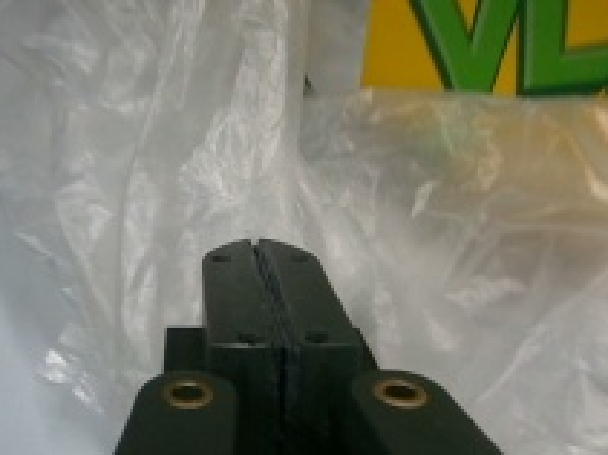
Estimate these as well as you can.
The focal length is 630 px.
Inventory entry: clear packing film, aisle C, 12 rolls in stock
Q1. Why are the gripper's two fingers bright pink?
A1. The gripper's fingers aren't pink; they are black.

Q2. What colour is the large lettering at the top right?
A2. Green

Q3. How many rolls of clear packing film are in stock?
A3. There are 12 rolls of clear packing film in stock.

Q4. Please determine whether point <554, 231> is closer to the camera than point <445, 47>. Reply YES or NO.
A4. NO

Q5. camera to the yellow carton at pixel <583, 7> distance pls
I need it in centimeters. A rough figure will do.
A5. around 9 cm

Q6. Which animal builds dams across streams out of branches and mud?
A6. The beaver builds dams out of branches and mud.

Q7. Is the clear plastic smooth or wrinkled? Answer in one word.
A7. Wrinkled

